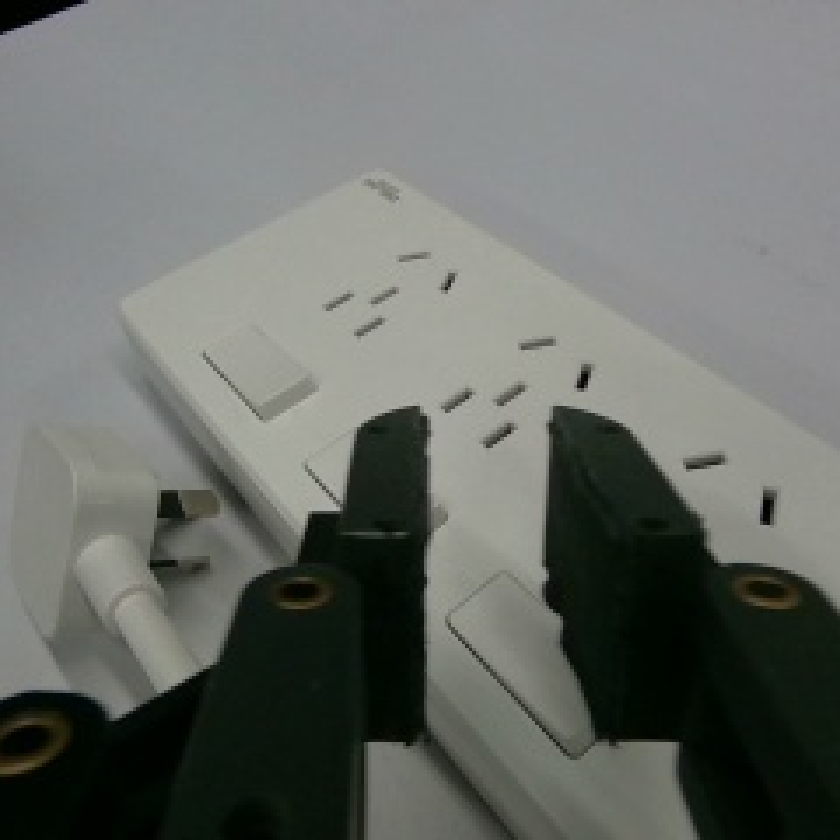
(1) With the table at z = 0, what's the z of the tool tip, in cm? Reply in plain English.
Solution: The fingertips are 5.0 cm off the table.
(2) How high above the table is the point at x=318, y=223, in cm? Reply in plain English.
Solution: Relative to the table, the height of the point at x=318, y=223 is 2.4 cm.
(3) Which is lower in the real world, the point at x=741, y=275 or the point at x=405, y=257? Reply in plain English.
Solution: The one that's lower is the point at x=741, y=275.
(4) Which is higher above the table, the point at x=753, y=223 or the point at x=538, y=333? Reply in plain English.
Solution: Of the point at x=753, y=223 and the point at x=538, y=333, the point at x=538, y=333 is higher.
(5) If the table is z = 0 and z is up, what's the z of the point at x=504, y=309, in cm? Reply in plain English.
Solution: Relative to the table, the height of the point at x=504, y=309 is 2.5 cm.
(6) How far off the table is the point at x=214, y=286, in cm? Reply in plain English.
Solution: The point at x=214, y=286 is 2.4 cm above the table.
